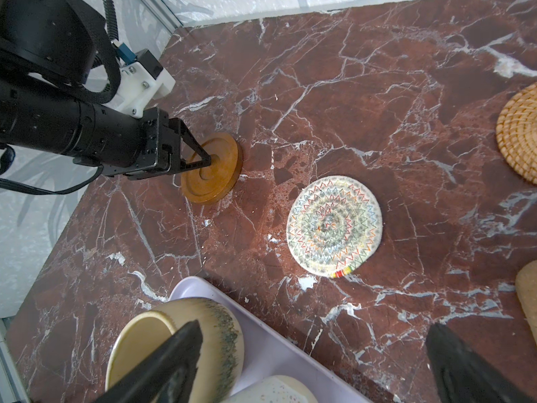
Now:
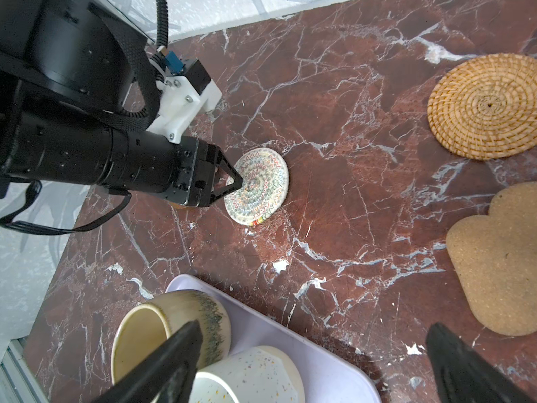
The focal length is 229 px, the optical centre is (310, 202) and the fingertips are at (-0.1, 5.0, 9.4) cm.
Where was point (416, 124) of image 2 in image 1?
[481, 142]
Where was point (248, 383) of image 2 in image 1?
out of view
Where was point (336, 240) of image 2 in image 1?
[376, 262]
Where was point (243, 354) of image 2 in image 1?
[264, 387]
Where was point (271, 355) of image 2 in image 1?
[297, 393]
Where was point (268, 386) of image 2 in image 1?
out of view
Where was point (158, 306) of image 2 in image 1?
[169, 317]
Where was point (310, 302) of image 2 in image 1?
[341, 330]
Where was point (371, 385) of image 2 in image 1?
out of view
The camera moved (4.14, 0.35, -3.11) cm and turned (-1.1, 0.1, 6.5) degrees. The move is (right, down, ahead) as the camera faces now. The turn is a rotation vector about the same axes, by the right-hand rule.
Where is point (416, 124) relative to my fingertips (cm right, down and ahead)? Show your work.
Match in image 1: (481, 142)
Lens distortion: small
With the camera's turn undone = (481, 142) rotated by (1.1, -0.1, -6.5) degrees = (473, 118)
Shift in x = 473 - 416 = 57 px
Pixels from centre = 473 - 310 = 163 px
Depth = (focal length * move right - pixels from centre * move ahead) / shift = (229 * 4.14 - 163 * (-3.11)) / 57 = (948.06 - (-506.93)) / 57 = 1454.99 / 57 = 25.5 cm
Right of the camera ~ 11.9 cm
Down from the camera ~ -8.2 cm
From the fingertips = (right, down, depth) - fingertips = (11.9, -8.2, 25.5) - (-0.1, 5.0, 9.4) = (12.0, -13.2, 16.1) cm
Between the fingers? no
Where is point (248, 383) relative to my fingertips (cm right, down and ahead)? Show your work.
Match in image 1: out of view, so can't triangulate
Estimated depth ~ 17.3 cm
Right of the camera ~ -4.6 cm
Down from the camera ~ 12.9 cm
From the fingertips = (right, down, depth) - fingertips = (-4.6, 12.9, 17.3) - (-0.1, 5.0, 9.4) = (-4.5, 7.9, 7.9) cm
Between the fingers? no
